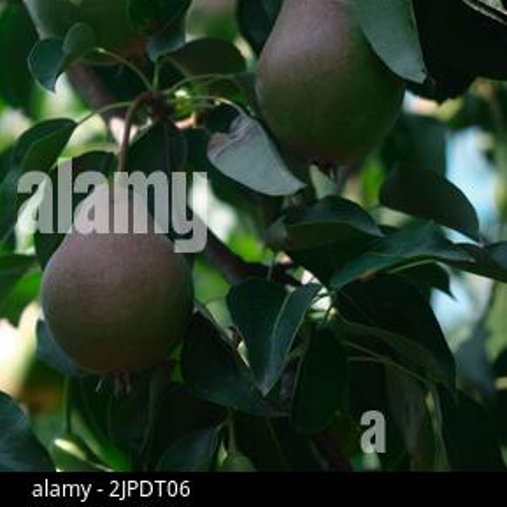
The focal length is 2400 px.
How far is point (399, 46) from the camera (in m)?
0.992
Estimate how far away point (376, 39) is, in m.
0.997
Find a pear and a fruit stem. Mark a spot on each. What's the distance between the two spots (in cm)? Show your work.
Pear: at (325, 72), depth: about 101.8 cm
Fruit stem: at (128, 127), depth: about 109.5 cm
Offset across the image: about 8.5 cm
Depth offset = 109.5 - 101.8 = 7.7 cm
Distance = sqrt(offset across the image^2 + depth offset^2) = sqrt(8.5^2 + 7.7^2) = 11.5 cm
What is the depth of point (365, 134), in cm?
103.2
